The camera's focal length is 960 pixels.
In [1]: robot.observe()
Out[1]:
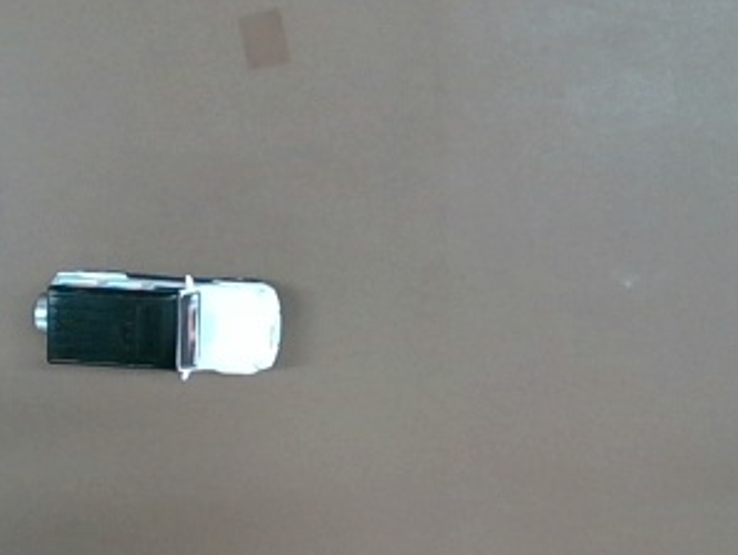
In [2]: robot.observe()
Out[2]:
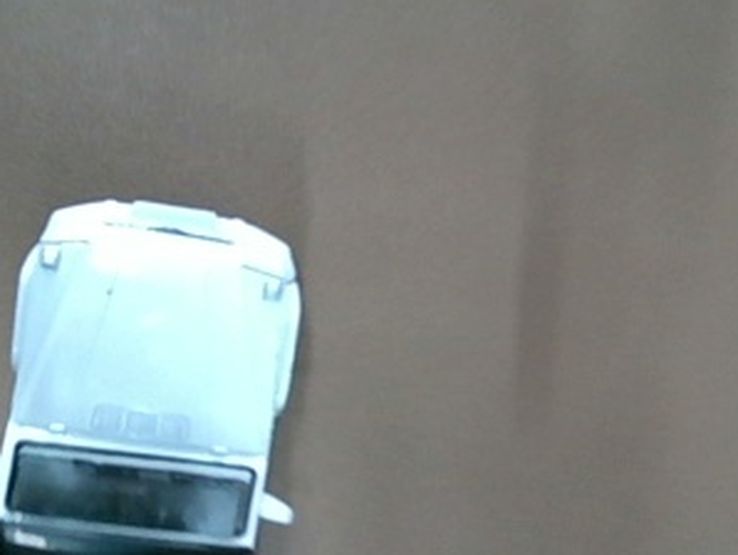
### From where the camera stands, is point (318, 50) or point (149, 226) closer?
point (149, 226)

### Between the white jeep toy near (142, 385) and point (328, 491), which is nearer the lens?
white jeep toy near (142, 385)

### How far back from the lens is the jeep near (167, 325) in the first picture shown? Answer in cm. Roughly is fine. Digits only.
51

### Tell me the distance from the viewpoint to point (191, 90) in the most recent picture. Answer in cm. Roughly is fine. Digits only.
18

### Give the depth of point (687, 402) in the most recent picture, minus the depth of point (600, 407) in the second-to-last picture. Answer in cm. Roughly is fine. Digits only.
-35

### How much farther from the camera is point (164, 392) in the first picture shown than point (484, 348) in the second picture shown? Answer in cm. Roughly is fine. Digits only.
35

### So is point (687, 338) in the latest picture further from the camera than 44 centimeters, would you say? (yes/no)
no

